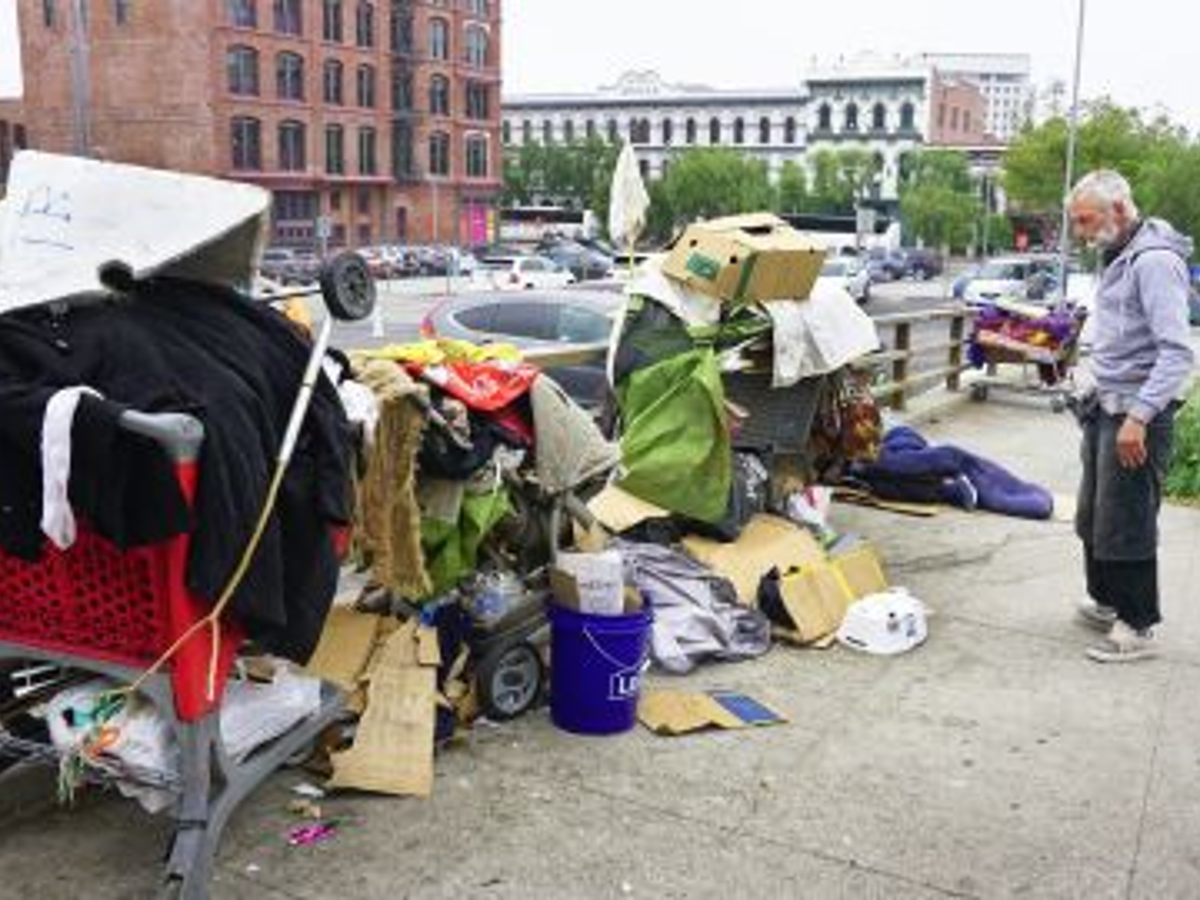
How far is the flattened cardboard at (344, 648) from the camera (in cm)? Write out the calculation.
Edges: (360, 610), (329, 683)
Physical span ~ 24.7 cm
Span in pixels = sqrt((360 - 329)**2 + (683 - 610)**2) = 79 px
Focal length ~ 1300 px
Depth = focal length * physical span / span in pixels = 1300 * 24.7 / 79 = 406.5 cm
